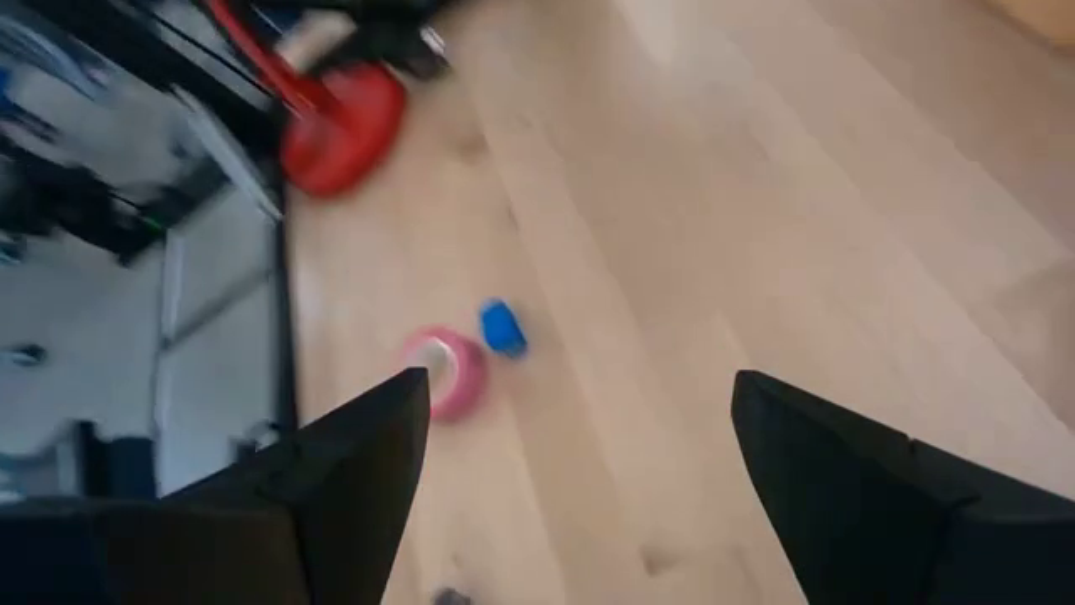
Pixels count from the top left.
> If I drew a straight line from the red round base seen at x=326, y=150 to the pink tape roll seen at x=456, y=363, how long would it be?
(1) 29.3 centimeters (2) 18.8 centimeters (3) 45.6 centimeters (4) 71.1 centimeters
(1) 29.3 centimeters
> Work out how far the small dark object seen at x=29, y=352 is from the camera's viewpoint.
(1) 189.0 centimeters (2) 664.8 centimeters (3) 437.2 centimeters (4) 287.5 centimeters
(4) 287.5 centimeters
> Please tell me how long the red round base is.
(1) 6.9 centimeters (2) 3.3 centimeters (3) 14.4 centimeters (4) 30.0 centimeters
(3) 14.4 centimeters
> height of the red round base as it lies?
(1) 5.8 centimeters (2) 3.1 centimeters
(2) 3.1 centimeters
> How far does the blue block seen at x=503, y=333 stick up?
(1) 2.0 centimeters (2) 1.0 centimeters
(1) 2.0 centimeters
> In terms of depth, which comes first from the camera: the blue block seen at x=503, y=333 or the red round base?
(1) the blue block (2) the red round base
(1) the blue block
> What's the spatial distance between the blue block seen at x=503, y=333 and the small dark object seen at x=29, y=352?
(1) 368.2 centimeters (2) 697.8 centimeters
(1) 368.2 centimeters
